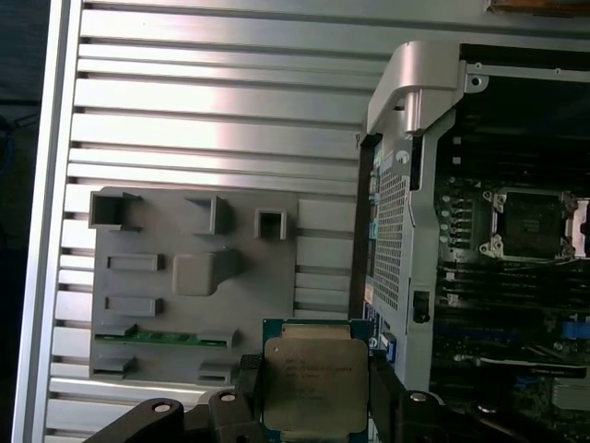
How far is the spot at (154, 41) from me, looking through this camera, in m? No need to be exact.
about 0.41 meters
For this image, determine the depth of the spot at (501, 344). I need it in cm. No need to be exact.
about 33 centimeters
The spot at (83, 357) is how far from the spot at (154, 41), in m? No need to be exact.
about 0.36 meters
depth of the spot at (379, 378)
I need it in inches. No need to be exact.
about 5 inches
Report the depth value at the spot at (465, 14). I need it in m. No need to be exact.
about 0.40 meters
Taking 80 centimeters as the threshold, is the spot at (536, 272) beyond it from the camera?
no
